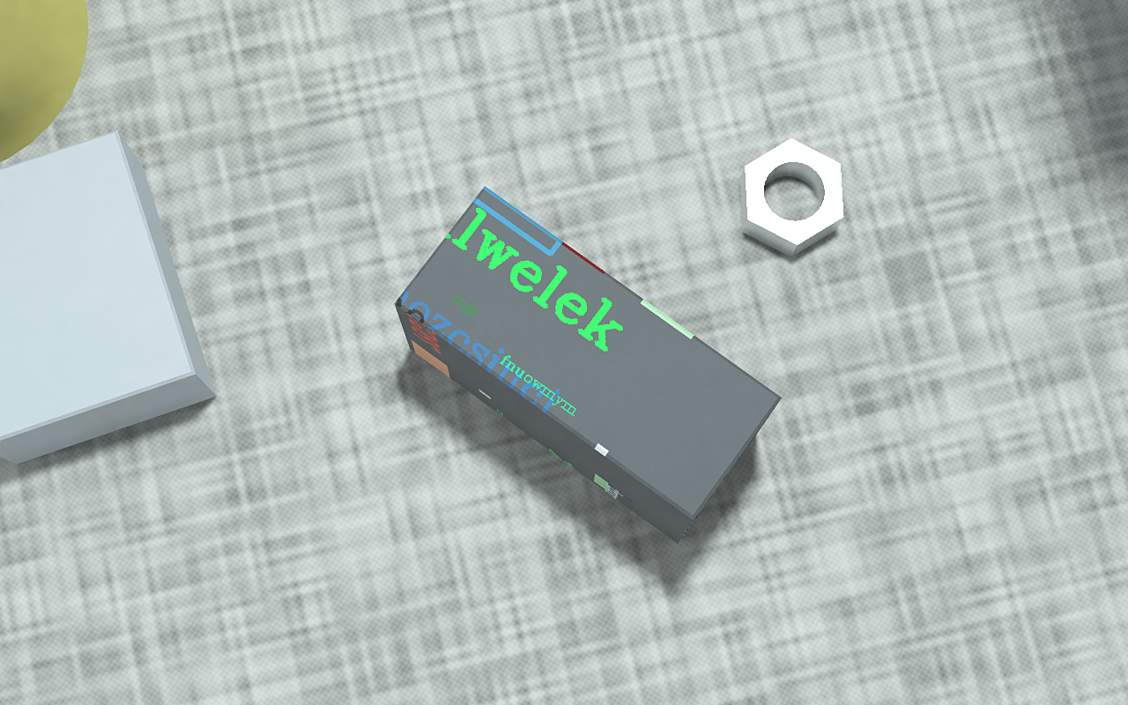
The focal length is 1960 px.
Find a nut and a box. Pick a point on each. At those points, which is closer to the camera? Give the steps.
Nut: pixel (804, 169), depth: about 53.1 cm
Box: pixel (582, 364), depth: about 47.1 cm
Depths: 47.1 < 53.1
Answer: box
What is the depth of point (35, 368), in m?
0.493
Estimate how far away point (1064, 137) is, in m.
0.543
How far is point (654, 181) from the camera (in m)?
0.539
